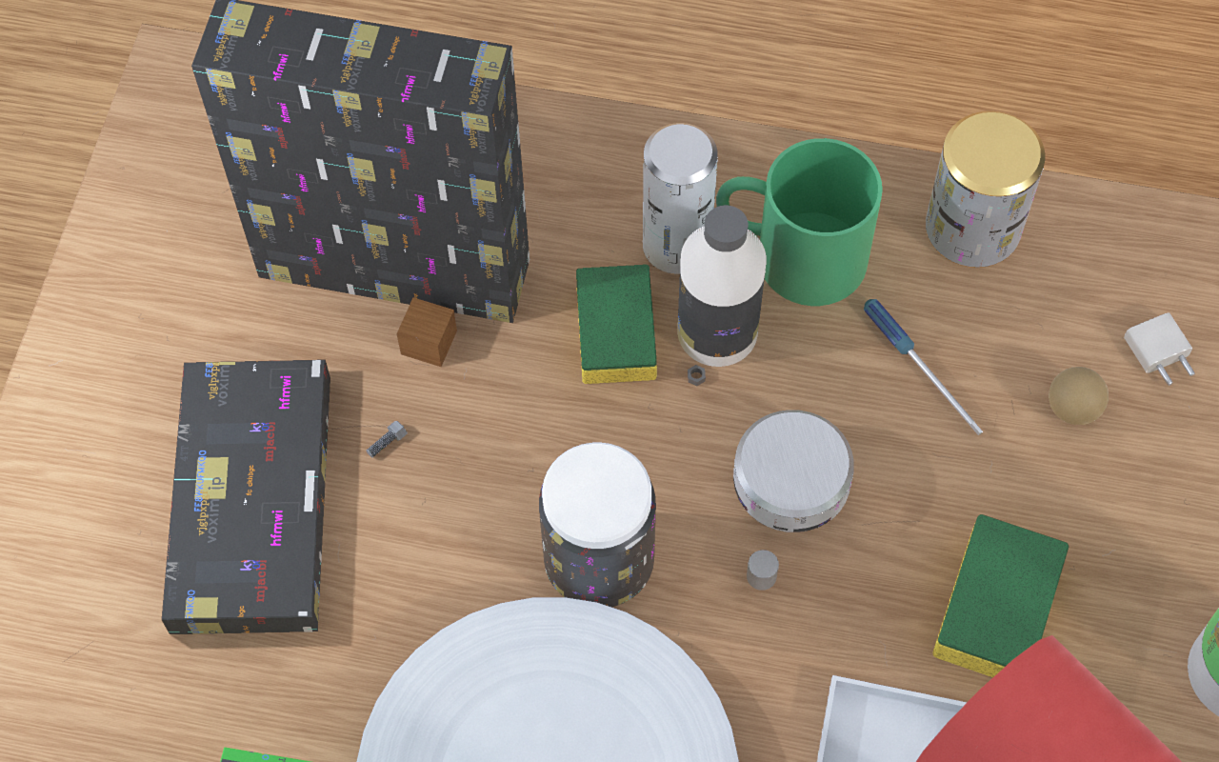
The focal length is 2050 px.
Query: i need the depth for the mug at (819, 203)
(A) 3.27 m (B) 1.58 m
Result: (B) 1.58 m
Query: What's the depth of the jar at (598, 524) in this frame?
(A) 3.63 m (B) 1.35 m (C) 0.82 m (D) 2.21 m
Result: (B) 1.35 m
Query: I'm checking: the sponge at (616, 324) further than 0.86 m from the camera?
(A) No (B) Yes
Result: (B) Yes
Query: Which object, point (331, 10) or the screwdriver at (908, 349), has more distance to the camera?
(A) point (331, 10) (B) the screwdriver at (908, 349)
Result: (A) point (331, 10)
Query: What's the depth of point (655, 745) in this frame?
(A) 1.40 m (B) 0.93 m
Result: (A) 1.40 m
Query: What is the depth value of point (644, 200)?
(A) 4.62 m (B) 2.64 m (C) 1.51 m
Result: (C) 1.51 m
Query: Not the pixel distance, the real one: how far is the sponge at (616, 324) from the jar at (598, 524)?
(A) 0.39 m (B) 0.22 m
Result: (B) 0.22 m
